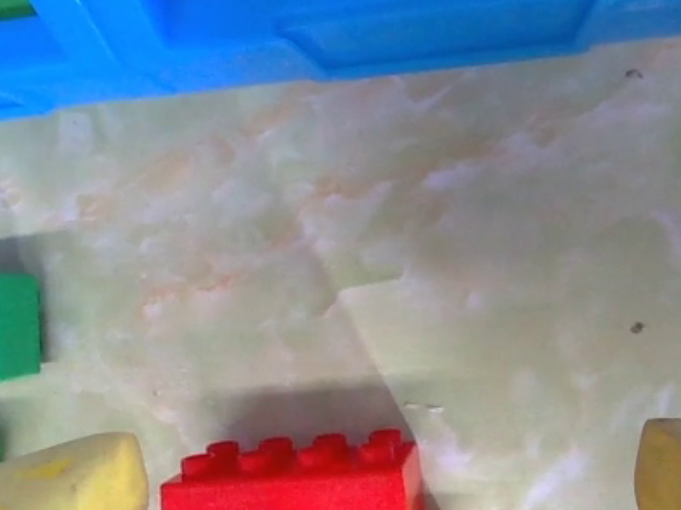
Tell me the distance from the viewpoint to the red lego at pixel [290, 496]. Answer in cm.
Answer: Around 17.3 cm.
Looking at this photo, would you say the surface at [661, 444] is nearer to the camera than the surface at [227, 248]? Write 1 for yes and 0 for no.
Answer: 1
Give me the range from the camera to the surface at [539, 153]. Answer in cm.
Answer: Around 19.2 cm.
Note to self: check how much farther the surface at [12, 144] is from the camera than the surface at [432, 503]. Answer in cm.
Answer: Close to 3.7 cm.
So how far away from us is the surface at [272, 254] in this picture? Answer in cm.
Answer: Depth: 20.9 cm.
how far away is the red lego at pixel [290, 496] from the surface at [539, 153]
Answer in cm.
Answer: Roughly 11.5 cm in a straight line.
